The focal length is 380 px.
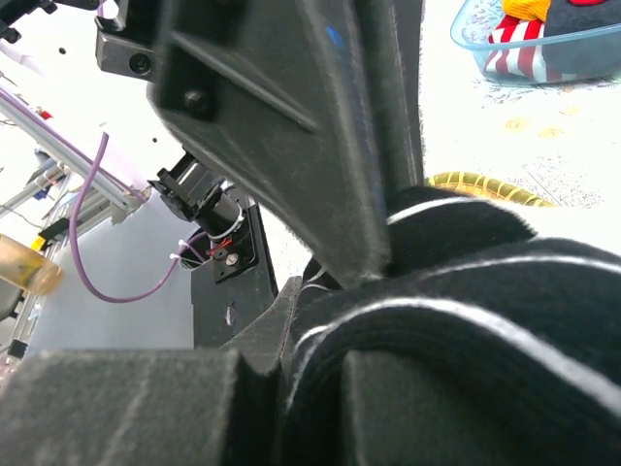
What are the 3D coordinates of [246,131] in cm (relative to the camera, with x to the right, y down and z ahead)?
(-1.6, -2.6, 9.5)

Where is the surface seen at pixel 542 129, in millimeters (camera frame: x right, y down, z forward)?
(254, -118, 412)

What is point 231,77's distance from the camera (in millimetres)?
91

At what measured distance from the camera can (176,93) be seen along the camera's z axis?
0.100m

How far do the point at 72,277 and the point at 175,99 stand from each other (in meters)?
0.809

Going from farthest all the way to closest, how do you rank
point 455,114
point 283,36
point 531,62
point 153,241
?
point 153,241 > point 455,114 > point 531,62 > point 283,36

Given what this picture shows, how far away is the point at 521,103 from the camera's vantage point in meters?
0.453

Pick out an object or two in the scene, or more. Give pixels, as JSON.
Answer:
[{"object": "sock", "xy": [466, 320]}]

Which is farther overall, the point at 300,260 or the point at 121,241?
the point at 121,241

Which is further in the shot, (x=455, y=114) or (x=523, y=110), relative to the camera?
(x=455, y=114)

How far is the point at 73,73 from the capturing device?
1.255ft

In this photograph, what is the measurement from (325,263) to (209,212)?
0.470 meters

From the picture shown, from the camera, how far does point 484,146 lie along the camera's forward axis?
440 mm

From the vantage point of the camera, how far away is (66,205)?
97.4cm

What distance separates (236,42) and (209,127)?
2.3cm

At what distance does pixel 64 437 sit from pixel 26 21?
1.521ft

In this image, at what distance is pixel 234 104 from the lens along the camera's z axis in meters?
0.096

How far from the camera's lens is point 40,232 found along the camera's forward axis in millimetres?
945
